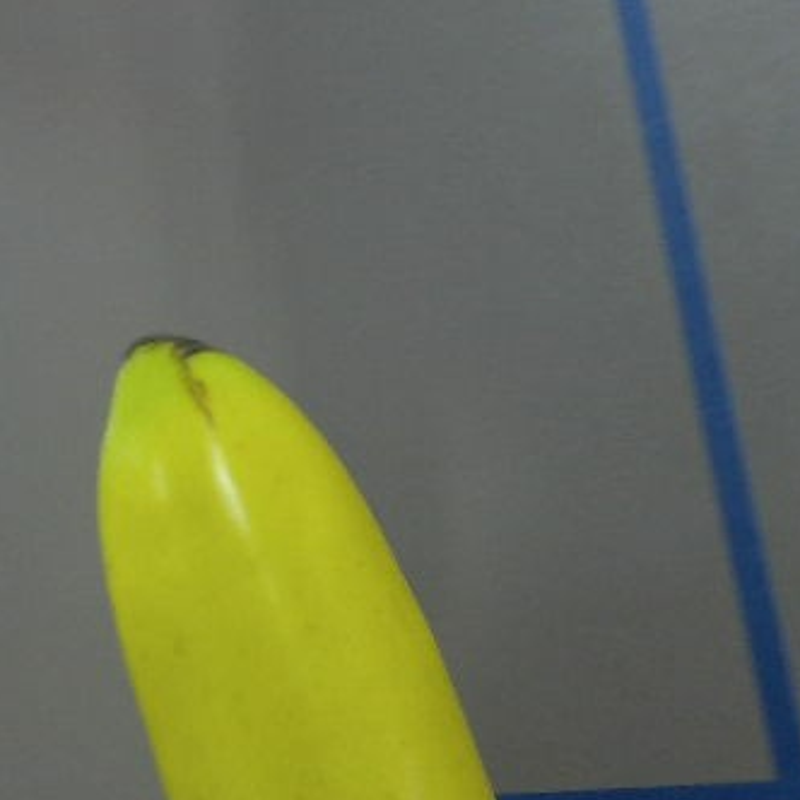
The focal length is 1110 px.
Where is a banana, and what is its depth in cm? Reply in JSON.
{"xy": [328, 793], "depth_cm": 13.3}
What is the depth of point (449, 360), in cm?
38.0
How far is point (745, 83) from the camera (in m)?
0.359
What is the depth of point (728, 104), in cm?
36.0
